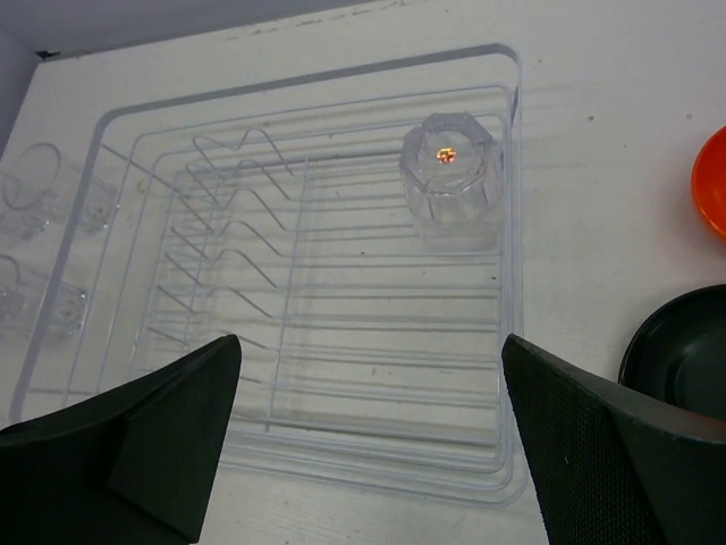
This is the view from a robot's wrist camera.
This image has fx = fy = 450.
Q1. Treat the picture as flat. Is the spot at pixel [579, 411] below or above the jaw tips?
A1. Below.

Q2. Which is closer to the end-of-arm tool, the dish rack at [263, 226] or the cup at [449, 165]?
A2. The cup.

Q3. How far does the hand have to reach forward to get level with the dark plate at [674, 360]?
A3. 7.2 cm.

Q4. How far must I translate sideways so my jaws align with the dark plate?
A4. Right 21.3 cm.

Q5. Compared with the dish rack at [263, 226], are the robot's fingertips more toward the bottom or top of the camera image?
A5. Bottom.

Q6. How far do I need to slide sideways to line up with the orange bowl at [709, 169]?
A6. Right 24.0 cm.

